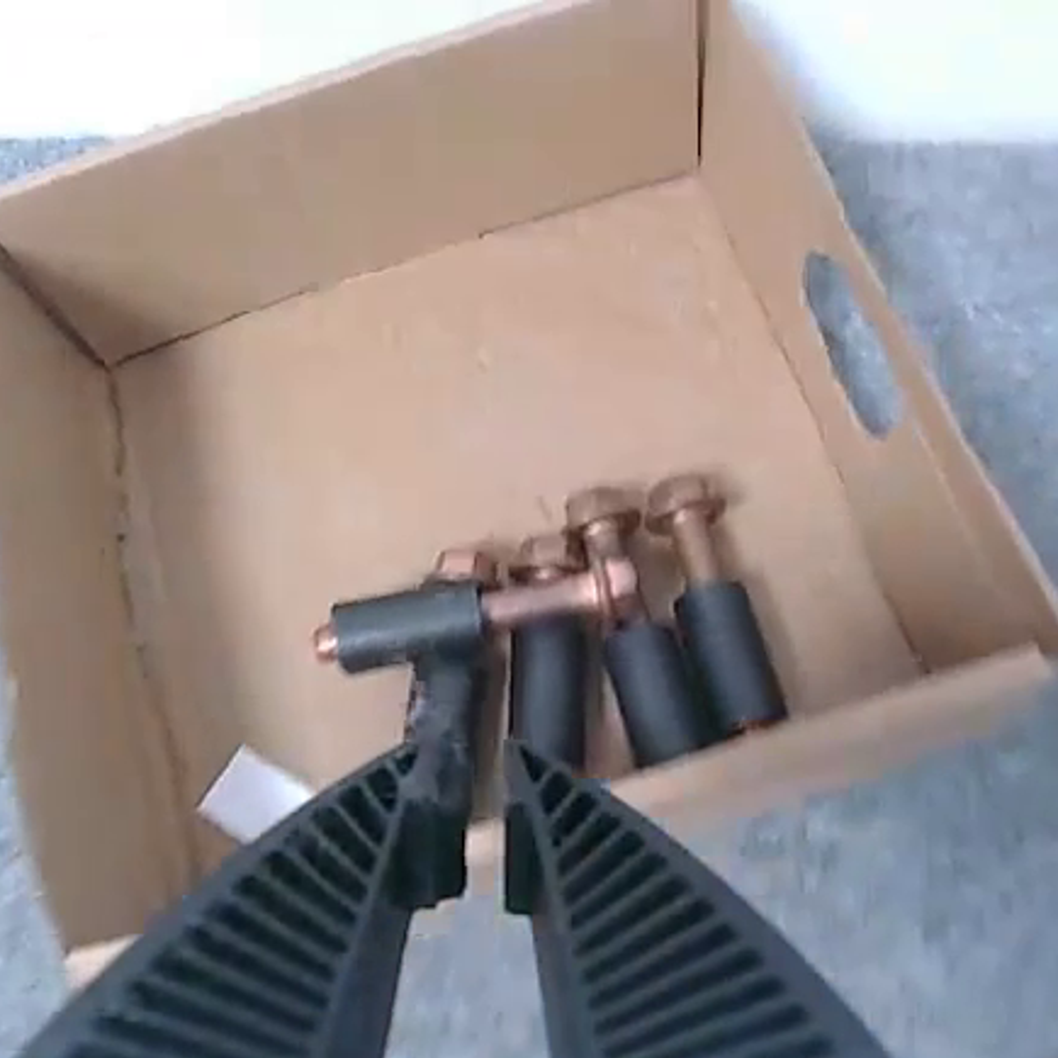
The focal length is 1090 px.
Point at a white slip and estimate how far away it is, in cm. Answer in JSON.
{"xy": [249, 789], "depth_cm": 27.2}
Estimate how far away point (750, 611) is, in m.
0.261
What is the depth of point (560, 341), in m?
0.306
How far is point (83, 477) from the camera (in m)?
0.278
